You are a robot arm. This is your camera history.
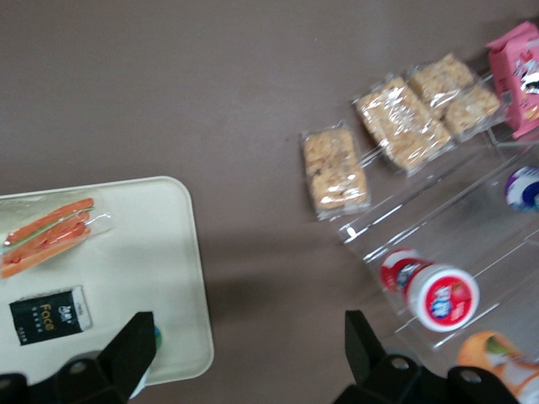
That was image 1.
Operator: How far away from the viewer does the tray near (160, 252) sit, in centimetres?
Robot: Roughly 41.3 cm
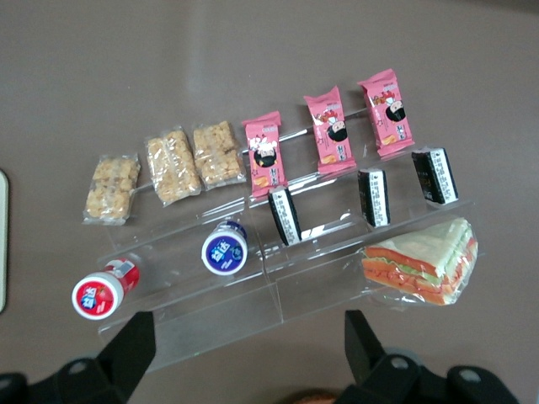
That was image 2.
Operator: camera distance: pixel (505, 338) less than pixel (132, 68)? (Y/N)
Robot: N
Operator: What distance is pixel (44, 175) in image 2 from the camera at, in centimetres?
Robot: Roughly 53.7 cm
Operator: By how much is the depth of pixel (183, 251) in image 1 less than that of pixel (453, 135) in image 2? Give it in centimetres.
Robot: 14.3 cm
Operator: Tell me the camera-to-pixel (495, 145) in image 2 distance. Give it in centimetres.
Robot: Roughly 56.5 cm
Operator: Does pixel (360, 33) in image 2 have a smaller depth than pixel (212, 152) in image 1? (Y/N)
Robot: N
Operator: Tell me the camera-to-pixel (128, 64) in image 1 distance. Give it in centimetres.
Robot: Roughly 39.2 cm
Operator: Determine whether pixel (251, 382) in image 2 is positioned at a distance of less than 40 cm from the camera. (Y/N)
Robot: N
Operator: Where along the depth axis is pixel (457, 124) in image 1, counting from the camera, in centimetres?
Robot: Roughly 38.2 cm
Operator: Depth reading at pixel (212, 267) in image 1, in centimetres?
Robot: Roughly 42.2 cm
